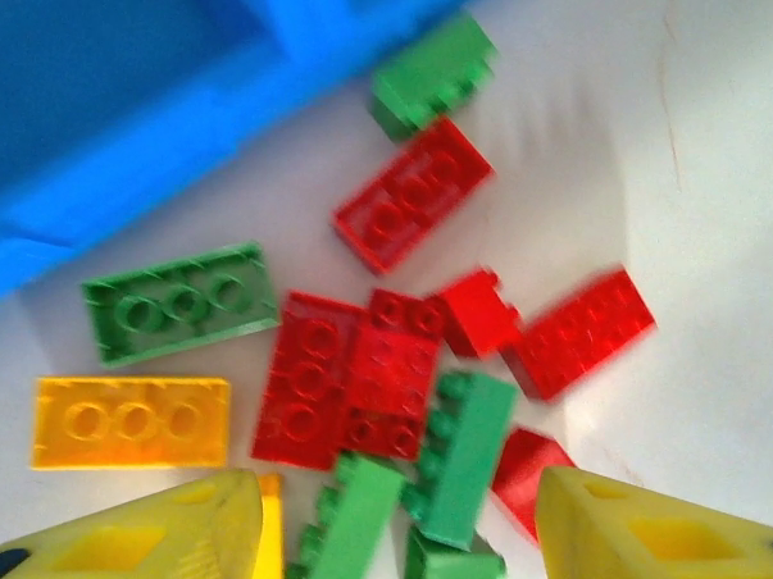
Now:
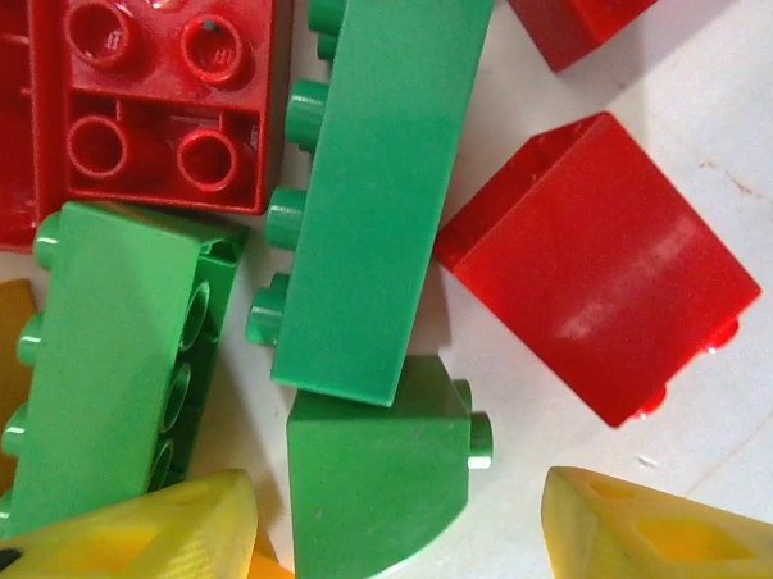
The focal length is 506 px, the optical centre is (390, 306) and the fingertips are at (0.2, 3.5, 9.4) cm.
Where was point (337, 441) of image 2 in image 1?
[448, 566]
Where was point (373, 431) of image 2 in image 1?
[461, 560]
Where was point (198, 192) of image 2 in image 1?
[395, 450]
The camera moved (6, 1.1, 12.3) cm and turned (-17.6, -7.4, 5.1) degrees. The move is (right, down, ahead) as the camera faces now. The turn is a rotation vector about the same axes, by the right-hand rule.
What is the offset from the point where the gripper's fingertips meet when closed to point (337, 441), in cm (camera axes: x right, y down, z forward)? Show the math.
Same point in image 1: (448, 566)
Lens distortion: small
Corrected for the turn = (448, 566) rotated by (17.6, 7.4, -5.1) degrees = (522, 387)
Disparity in x = 522 - 337 = 185 px
Pixels from centre = 522 - 390 = 132 px
Depth = (focal length · move right - pixels from centre · move ahead) / disparity = (506 · 6 - 132 · 12.3) / 185 = (3036 - 1623.6) / 185 = 1412.4 / 185 = 7.6 cm
Right of the camera = (x - centre x) · depth / focal length = (337 - 390) · 7.6 / 506 = -0.8 cm
Down from the camera = (y - centre y) · depth / focal length = (441 - 306) · 7.6 / 506 = 2.0 cm
Offset = (right, down, depth) - fingertips = (-0.8, 2.0, 7.6) - (0.2, 3.5, 9.4) = (-1.0, -1.5, -1.8) cm
Would closing now pinch that exact spot? no
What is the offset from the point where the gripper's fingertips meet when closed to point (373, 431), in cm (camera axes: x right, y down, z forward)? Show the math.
Same point in image 1: (461, 560)
Lens distortion: small
Corrected for the turn = (461, 560) rotated by (17.6, 7.4, -5.1) degrees = (534, 382)
Disparity in x = 534 - 373 = 161 px
Pixels from centre = 534 - 390 = 144 px
Depth = (focal length · move right - pixels from centre · move ahead) / disparity = (506 · 6 - 144 · 12.3) / 161 = (3036 - 1771.2) / 161 = 1264.8 / 161 = 7.9 cm
Right of the camera = (x - centre x) · depth / focal length = (373 - 390) · 7.9 / 506 = -0.3 cm
Down from the camera = (y - centre y) · depth / focal length = (431 - 306) · 7.9 / 506 = 2.0 cm
Offset = (right, down, depth) - fingertips = (-0.3, 2.0, 7.9) - (0.2, 3.5, 9.4) = (-0.5, -1.5, -1.5) cm
Would closing now pinch that exact spot? no
